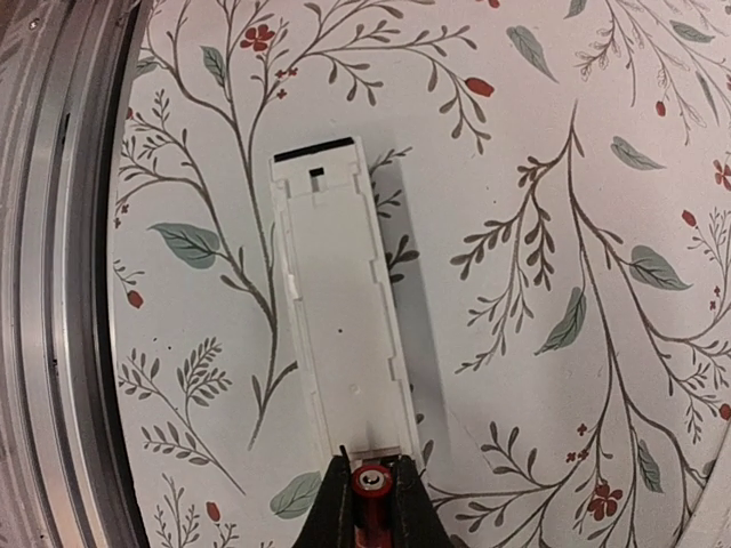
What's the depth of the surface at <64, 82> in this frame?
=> 0.155 m
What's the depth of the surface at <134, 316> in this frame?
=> 0.133 m
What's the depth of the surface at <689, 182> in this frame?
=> 0.120 m
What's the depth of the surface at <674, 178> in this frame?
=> 0.121 m
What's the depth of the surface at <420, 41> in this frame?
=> 0.137 m
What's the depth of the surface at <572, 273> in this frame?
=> 0.121 m
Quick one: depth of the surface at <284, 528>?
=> 0.118 m
